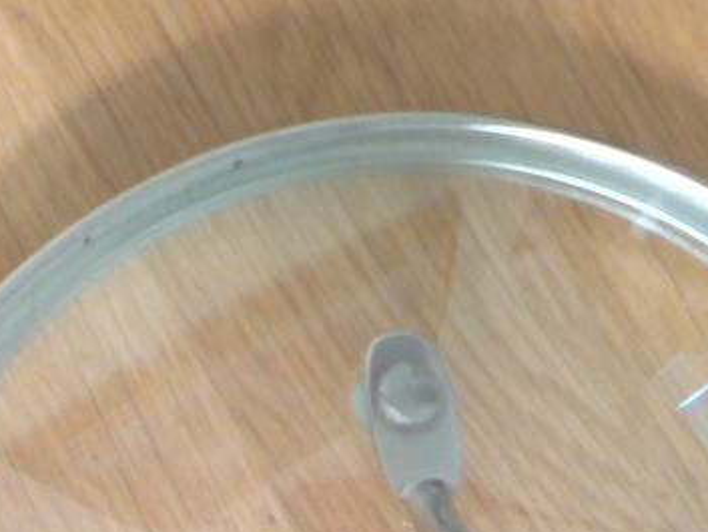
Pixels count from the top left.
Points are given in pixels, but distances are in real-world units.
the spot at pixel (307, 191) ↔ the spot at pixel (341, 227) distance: 0.8 centimeters.
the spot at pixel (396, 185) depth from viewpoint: 18.4 centimeters.
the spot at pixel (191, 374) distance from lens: 18.2 centimeters.
